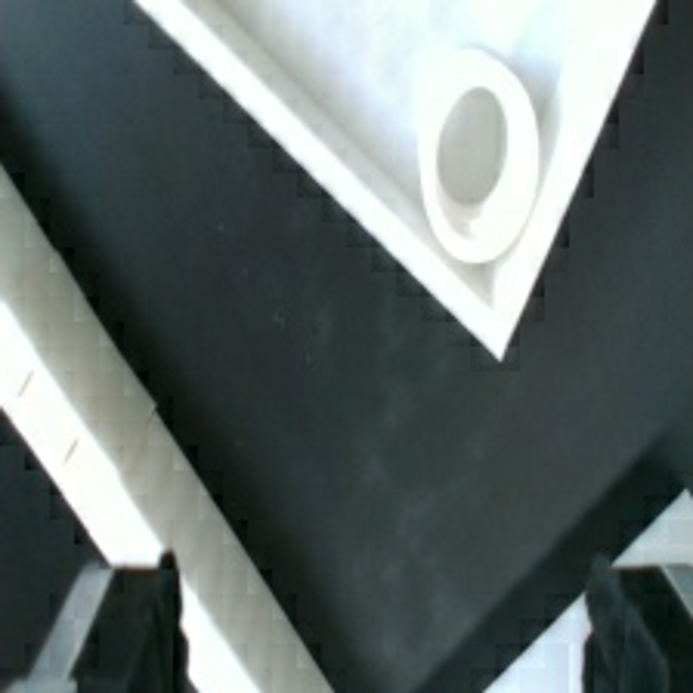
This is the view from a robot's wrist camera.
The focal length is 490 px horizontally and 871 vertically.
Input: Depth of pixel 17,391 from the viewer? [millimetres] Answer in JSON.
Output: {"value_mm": 174}
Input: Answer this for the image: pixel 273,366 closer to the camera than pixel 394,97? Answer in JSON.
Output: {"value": false}
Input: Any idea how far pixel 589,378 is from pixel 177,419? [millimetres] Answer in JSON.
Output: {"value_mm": 161}
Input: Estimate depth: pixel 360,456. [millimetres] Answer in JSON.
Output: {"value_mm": 198}
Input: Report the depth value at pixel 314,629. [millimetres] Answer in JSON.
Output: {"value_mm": 218}
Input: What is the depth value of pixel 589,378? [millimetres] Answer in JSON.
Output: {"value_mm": 182}
